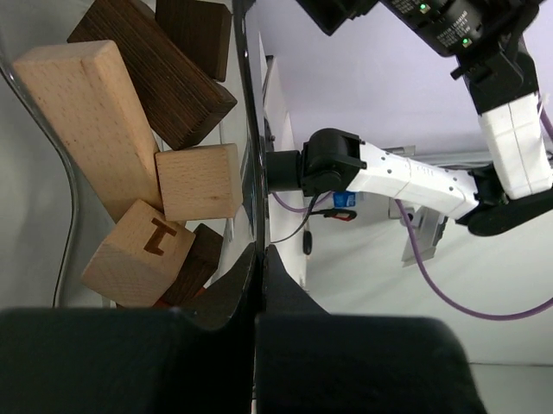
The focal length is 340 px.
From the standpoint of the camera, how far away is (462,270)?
3.635ft

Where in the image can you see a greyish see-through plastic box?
(250,129)

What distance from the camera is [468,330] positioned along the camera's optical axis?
57.62 inches

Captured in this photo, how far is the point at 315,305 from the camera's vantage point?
8.2 centimetres

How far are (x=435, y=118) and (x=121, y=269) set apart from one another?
781 mm

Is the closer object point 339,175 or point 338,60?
point 339,175

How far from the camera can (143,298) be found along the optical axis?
0.461 ft

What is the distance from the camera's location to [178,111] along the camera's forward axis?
0.136 metres

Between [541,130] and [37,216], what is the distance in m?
0.486

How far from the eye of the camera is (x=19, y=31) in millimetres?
153

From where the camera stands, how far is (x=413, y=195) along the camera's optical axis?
486 mm

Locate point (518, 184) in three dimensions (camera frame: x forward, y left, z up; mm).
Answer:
(443, -323, 33)

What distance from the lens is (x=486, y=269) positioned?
42.86 inches

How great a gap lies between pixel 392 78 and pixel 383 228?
1.670 ft

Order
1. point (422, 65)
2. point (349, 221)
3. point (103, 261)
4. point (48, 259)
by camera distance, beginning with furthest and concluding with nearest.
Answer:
point (349, 221)
point (422, 65)
point (48, 259)
point (103, 261)

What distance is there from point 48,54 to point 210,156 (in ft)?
0.203

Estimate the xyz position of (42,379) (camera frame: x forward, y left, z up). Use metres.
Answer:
(0.029, 0.020, -0.015)

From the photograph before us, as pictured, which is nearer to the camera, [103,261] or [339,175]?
[103,261]
